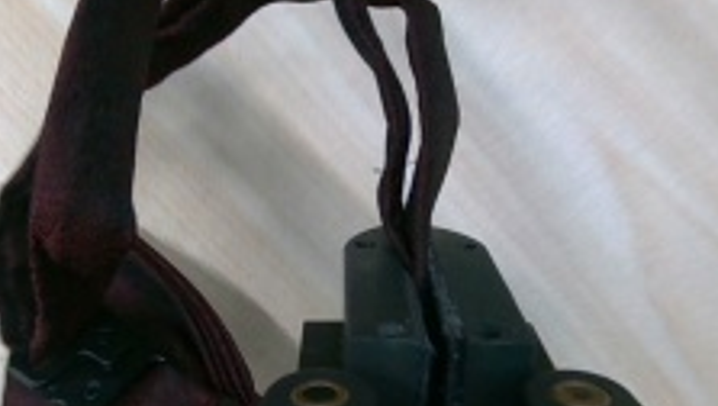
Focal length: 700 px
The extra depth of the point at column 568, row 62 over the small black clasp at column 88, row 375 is 3.3 centimetres.
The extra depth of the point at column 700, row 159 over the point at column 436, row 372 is 8.1 centimetres.
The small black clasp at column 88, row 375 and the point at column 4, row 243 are 3.7 centimetres apart.
